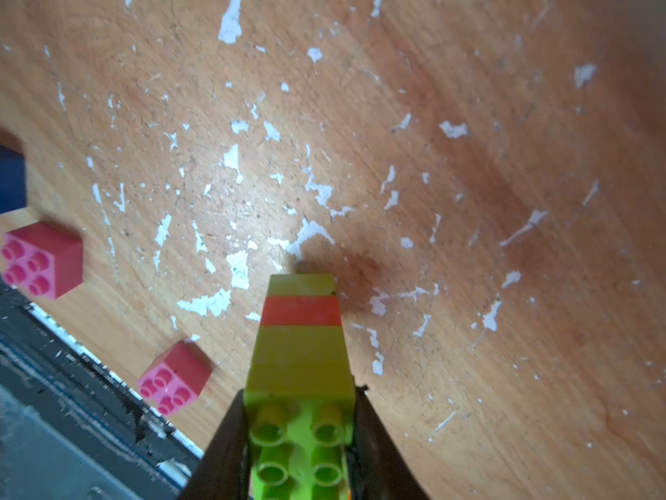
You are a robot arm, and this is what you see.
Q1. dist the spot at (597, 269) to the spot at (86, 251) (inches)? Leave out the unit.
A1. 10.7

Q2. I'd like to know which is nearer the camera: the spot at (509, 49) or the spot at (248, 386).
A2. spot at (248, 386)

Q3. What's the distance to the spot at (370, 200) from the camera position (inches)? Leave out the unit.
A3. 5.3

Q4. Depth reading at the spot at (576, 147) (inches)? Leave out the unit.
A4. 4.8

Q5. How far back from the lens is the spot at (597, 269) (inches)? Leave out the unit.
A5. 5.5

Q6. Has the spot at (351, 333) got more than 3 inches of space between it and the camera? (yes/no)
A6. yes

